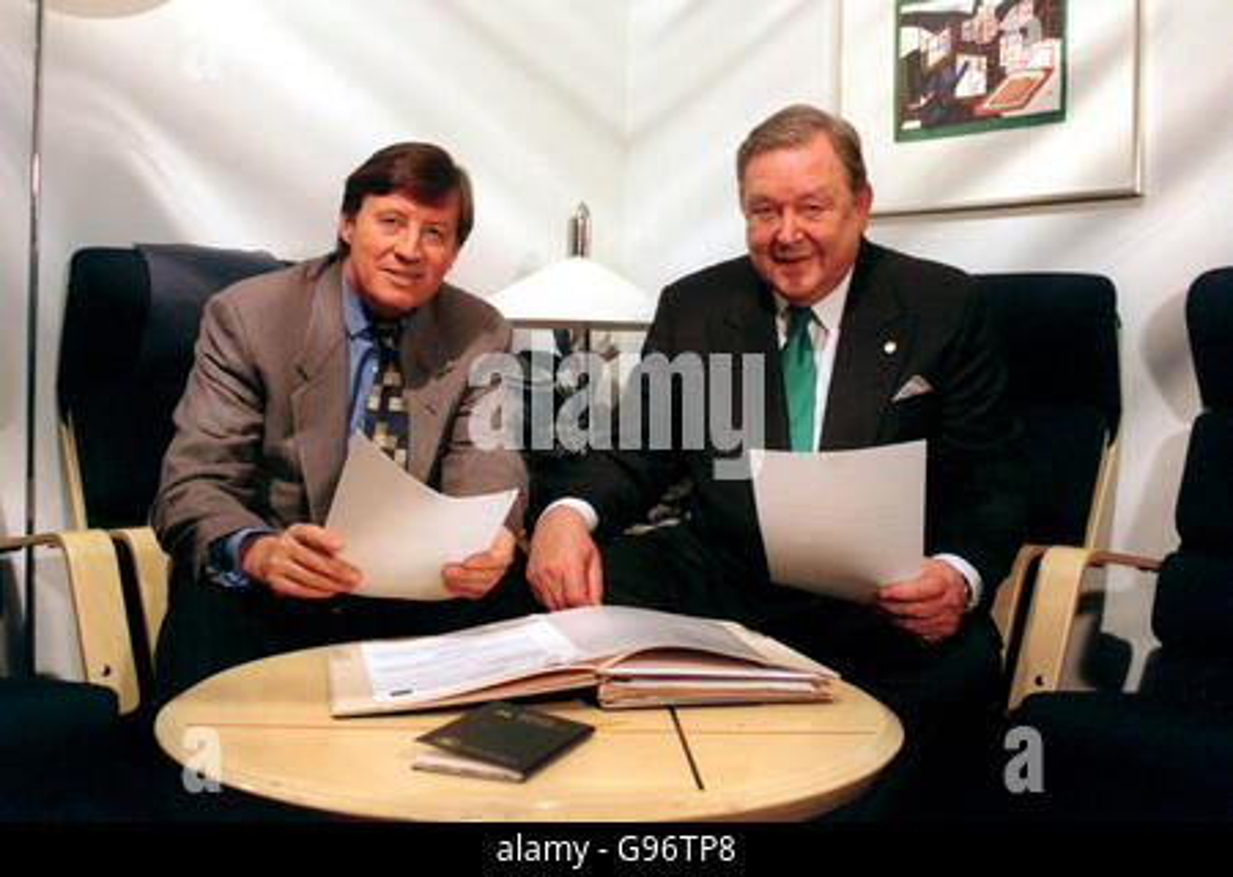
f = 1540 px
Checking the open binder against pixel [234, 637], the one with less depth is the open binder.
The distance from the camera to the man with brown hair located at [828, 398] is 7.3 feet.
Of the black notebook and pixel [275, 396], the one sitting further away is pixel [275, 396].
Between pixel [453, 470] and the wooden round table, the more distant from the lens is pixel [453, 470].
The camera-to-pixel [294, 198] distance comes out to 9.4 feet.
